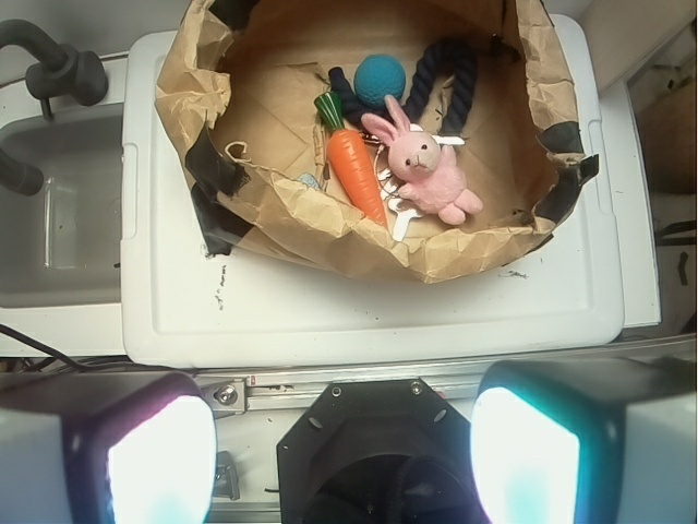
[request] depth of the white lid @ (360, 310)
I need it in cm. Roughly is fine. Number only.
[reply] 28
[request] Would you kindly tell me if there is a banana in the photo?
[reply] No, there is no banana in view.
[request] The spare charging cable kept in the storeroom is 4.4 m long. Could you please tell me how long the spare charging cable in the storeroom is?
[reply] It is 4.4 m long.
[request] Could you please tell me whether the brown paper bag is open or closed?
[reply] It is open.
[request] For this image, determine the depth of pixel (434, 56). I need it in cm. Roughly is fine. Number only.
[reply] 27
[request] Depth reading at pixel (269, 64) (cm)? Roughly is fine. Number only.
[reply] 29
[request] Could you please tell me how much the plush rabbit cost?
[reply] I'm afraid the photo can't show what the plush rabbit cost.
[request] distance camera pixel (243, 331)
I need it in cm. Roughly is fine. Number only.
[reply] 28
